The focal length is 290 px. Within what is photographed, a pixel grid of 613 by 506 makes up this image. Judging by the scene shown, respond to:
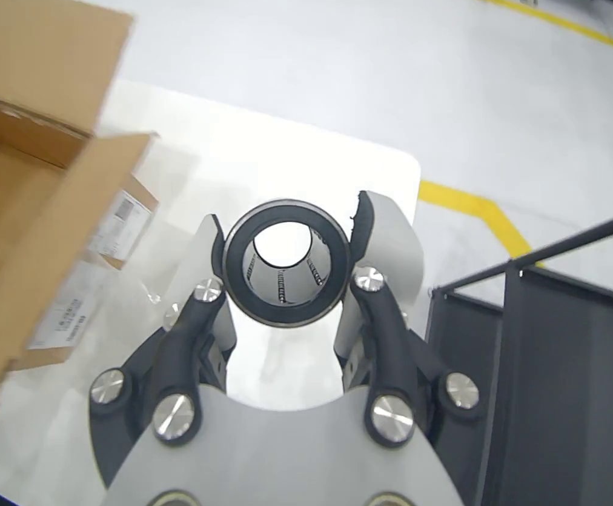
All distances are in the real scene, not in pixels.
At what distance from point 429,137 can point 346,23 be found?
0.777 m

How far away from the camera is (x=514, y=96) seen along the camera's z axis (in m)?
1.302

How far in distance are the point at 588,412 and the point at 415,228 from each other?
667 millimetres

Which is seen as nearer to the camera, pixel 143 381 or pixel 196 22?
pixel 143 381

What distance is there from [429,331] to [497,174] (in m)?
0.742

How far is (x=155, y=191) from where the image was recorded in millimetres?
404

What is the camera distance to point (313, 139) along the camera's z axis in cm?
44.4

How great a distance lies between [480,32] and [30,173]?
203.5 centimetres

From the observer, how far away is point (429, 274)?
1.025m

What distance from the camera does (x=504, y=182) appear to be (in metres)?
1.162

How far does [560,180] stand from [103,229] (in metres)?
1.619

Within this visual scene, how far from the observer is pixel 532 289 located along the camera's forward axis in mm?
624

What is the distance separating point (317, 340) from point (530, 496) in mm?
529

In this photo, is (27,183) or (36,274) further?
(27,183)

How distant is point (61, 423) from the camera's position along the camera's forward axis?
1.093ft

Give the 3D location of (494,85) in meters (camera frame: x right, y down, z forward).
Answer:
(0.925, -0.811, 1.311)

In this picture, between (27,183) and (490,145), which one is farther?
(490,145)

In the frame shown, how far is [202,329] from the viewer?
81 millimetres

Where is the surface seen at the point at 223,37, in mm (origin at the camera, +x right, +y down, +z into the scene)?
(-409, -1038, 1252)

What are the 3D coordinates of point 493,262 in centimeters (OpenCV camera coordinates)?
(67.5, 3.8, 105.6)

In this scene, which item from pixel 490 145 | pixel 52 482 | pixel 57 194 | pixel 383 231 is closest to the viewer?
pixel 383 231

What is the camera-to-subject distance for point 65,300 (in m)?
0.295

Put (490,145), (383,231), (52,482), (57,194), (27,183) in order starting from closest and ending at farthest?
1. (383,231)
2. (57,194)
3. (52,482)
4. (27,183)
5. (490,145)
